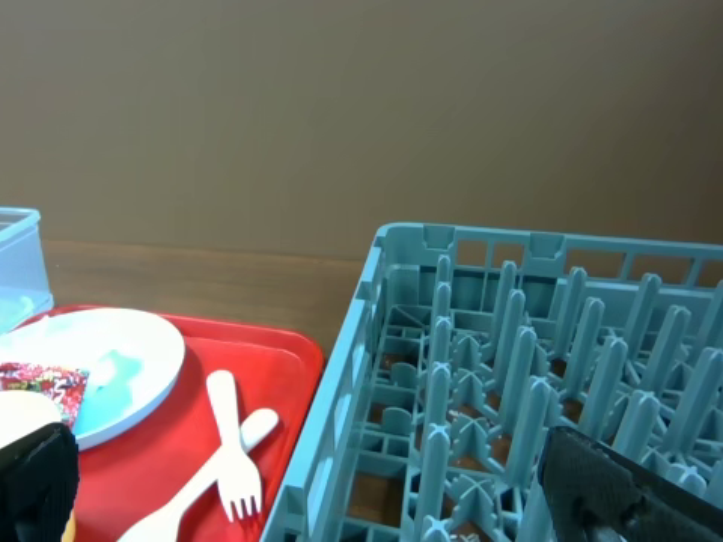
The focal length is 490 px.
How far do you have to raise or lower the gripper, in its own frame, to point straight at the red serving tray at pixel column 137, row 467 in millimeters? Number only. Positive means up.
Answer: -187
need to line the fingers up with the red serving tray, which way, left or right?
Answer: left
How far forward, along the gripper's axis, is the red serving tray from the tips of the jaws in millimeters? Number only.
Answer: 171
